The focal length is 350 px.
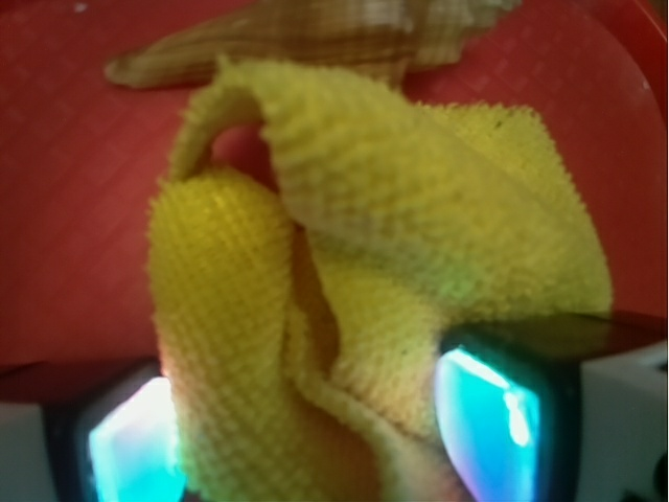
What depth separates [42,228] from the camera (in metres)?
0.072

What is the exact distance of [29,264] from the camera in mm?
71

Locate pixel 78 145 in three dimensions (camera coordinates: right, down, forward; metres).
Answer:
(-0.054, -0.025, 0.074)

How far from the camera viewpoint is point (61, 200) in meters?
0.073

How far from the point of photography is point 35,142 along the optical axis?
0.236 feet

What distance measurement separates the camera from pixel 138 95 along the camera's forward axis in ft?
0.252

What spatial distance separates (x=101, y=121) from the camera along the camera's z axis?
0.075 meters

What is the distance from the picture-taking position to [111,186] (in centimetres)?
7.5

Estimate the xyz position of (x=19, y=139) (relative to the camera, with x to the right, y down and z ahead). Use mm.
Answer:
(-67, -26, 71)

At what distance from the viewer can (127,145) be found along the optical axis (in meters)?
0.076

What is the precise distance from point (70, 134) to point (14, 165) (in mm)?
14

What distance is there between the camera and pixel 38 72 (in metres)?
0.072

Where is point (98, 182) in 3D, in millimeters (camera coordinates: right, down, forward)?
(-49, -16, 74)
